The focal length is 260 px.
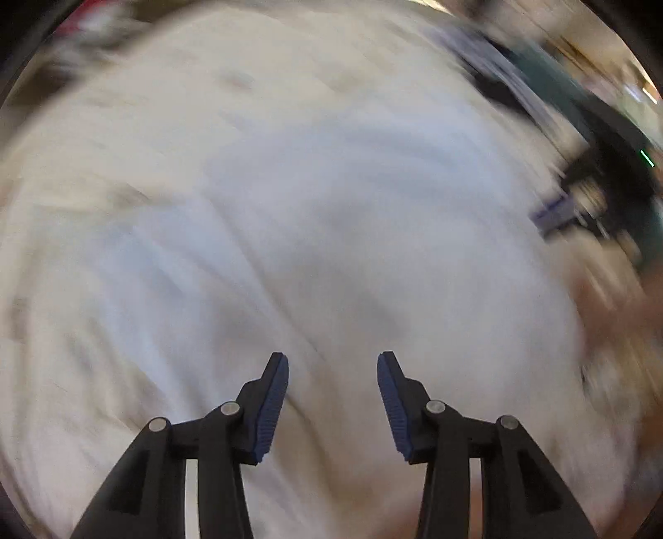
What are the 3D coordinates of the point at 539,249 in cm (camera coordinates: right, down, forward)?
(16.9, -3.2, 15.5)

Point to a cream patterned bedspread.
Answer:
(124, 104)

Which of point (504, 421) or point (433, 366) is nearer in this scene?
point (504, 421)

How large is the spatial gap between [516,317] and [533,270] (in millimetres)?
43

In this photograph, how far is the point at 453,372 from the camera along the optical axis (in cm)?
13.5

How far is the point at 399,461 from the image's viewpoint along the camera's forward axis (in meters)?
0.132

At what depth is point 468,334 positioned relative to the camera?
0.458ft

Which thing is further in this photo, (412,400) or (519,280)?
(519,280)

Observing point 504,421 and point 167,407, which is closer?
point 504,421

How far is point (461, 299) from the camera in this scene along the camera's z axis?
145mm

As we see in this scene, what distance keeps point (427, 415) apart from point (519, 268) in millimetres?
146

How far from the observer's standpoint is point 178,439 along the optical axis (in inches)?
2.35

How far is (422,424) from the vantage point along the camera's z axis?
0.069 m

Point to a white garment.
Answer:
(332,228)

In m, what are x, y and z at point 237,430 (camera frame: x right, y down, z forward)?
(-0.029, 0.044, 0.067)

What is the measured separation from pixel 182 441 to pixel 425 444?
0.074 m

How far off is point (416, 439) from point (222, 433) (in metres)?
0.057

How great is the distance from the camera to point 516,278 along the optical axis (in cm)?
14.9

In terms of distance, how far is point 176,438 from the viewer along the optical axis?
2.36 inches
